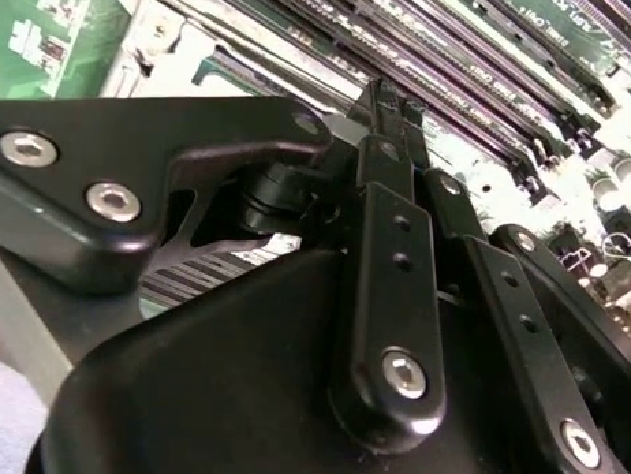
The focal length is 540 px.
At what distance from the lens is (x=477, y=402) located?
0.082 m

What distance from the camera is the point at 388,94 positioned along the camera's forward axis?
15.2cm

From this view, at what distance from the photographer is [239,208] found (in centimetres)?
11.6

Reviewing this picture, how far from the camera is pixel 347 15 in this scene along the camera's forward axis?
0.145 metres

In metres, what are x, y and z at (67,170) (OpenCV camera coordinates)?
(-0.034, -0.009, 0.077)

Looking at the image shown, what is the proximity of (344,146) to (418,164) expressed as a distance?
0.020 meters

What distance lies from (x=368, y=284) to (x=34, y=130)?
53 mm

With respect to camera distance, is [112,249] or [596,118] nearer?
[112,249]

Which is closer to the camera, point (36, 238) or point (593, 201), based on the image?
point (36, 238)

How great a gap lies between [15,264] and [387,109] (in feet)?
0.339

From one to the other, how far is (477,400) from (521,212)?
0.123 meters

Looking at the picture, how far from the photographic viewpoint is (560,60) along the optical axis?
152 millimetres

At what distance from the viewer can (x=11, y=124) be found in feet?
0.255

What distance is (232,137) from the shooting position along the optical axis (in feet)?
0.335

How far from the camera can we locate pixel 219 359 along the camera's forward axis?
0.221ft

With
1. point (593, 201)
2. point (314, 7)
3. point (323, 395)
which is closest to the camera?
point (323, 395)

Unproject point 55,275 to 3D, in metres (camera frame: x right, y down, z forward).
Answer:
(-0.035, 0.005, 0.075)

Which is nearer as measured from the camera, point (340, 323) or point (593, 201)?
point (340, 323)

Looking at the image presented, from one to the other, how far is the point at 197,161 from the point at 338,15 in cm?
7.4

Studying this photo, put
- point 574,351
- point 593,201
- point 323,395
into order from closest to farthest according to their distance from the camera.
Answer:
1. point 323,395
2. point 574,351
3. point 593,201

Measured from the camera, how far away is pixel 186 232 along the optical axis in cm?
10.4

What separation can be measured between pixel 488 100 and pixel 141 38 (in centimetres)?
10.0

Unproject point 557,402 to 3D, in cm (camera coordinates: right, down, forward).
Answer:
(3.6, 2.5, 7.8)
